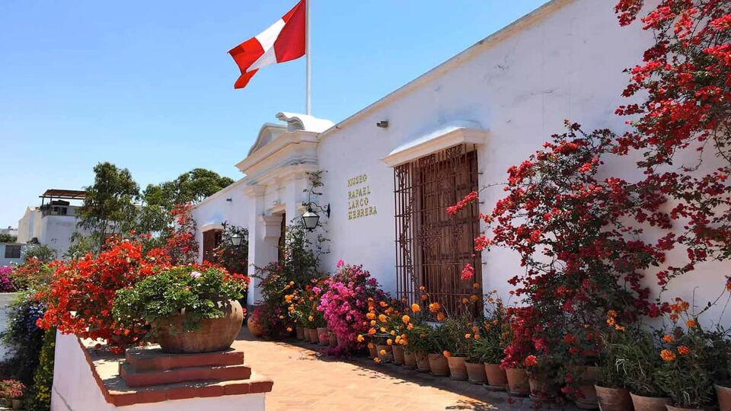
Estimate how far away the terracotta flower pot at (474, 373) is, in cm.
575.4
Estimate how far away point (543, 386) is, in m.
4.78
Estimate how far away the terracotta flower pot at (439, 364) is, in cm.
636.3
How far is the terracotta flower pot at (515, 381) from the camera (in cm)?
517.6
